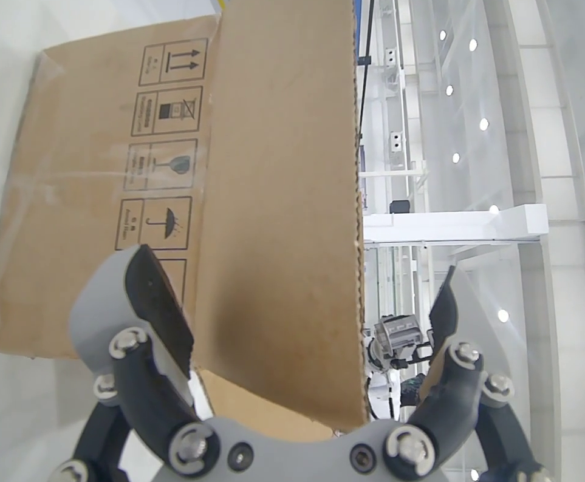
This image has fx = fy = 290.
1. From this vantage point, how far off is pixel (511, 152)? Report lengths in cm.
430.3 cm
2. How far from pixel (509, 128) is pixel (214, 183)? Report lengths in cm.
560.5 cm
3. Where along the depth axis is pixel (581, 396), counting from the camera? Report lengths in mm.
3193 mm
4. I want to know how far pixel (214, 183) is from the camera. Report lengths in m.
0.163 m
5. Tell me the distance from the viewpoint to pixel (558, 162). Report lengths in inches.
142.1 in
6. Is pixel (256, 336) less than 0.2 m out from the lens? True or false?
true
